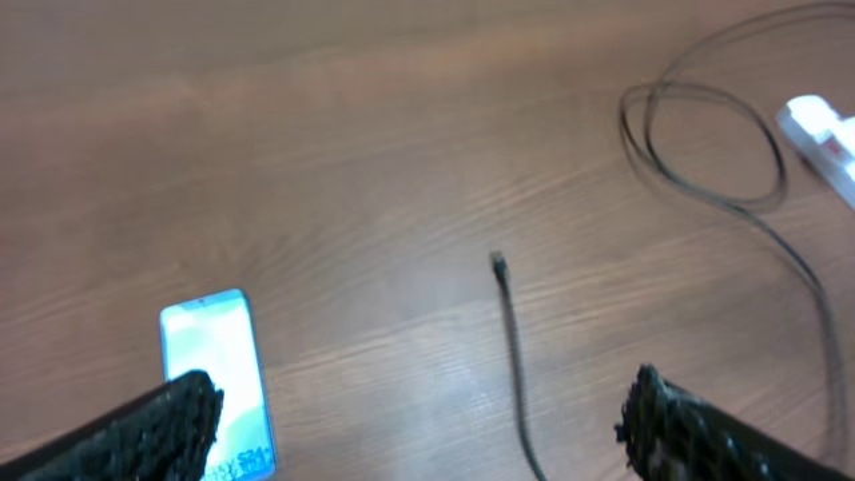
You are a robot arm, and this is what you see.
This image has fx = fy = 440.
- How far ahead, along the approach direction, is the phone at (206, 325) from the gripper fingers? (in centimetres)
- About 23.8cm.
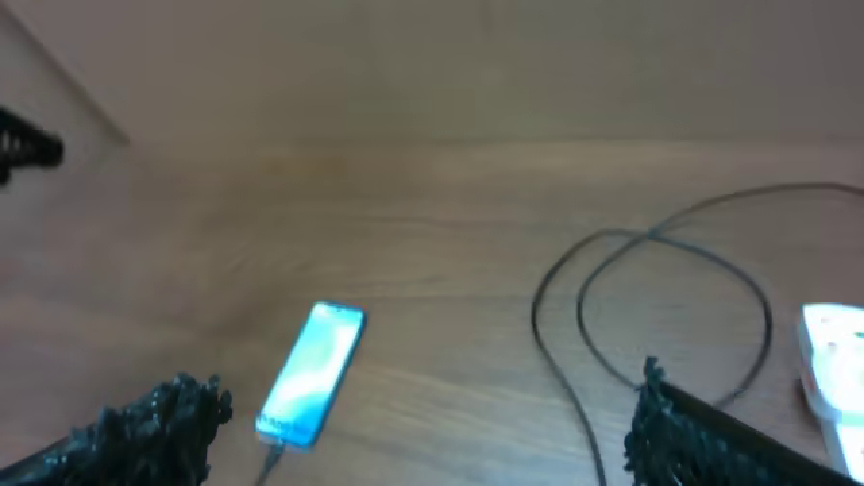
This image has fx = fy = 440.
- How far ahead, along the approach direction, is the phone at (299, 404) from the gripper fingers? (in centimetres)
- About 28.4cm.
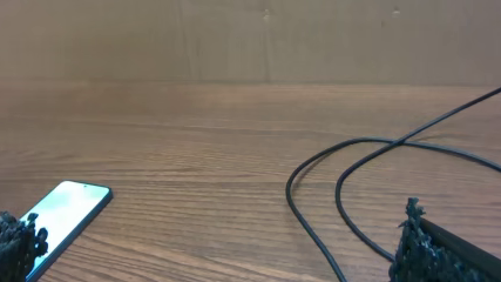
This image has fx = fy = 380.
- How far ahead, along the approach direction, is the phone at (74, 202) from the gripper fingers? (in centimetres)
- About 25.6cm.
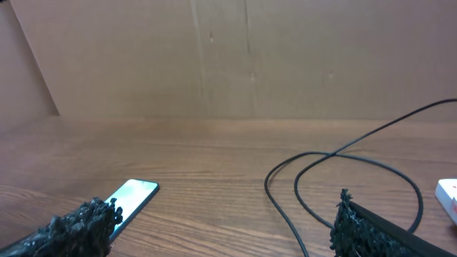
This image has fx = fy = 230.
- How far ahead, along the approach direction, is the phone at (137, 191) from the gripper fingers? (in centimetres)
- About 25.8cm.
